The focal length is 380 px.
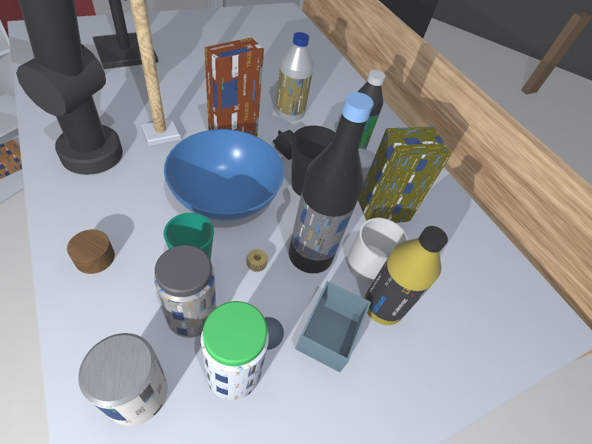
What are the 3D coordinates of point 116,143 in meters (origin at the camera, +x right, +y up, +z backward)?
(-0.320, 0.139, -0.684)

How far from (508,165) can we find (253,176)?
0.48m

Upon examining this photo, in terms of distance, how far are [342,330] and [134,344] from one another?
288 millimetres

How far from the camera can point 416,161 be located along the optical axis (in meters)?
0.58

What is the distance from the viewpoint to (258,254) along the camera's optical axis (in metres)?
0.60

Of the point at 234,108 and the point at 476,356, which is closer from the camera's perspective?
the point at 476,356

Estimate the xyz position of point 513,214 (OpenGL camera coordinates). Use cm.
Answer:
(42.3, 1.4, -74.7)

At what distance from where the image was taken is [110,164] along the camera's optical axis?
2.237 feet

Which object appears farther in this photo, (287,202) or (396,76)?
(396,76)

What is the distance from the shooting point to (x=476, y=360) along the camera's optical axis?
0.57m

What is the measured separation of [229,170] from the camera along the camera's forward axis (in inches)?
28.24

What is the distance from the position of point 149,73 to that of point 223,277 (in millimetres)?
365

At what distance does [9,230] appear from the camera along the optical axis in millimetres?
1490

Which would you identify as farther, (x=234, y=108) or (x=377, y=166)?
(x=234, y=108)

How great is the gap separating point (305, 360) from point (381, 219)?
0.24m

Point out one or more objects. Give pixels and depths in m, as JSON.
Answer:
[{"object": "bottle", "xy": [294, 79], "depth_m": 0.765}, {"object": "box", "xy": [234, 85], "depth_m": 0.666}, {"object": "can", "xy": [123, 379], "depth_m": 0.386}, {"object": "gear", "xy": [257, 260], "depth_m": 0.618}]

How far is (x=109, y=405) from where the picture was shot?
1.224 feet

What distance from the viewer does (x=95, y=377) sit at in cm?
38.4
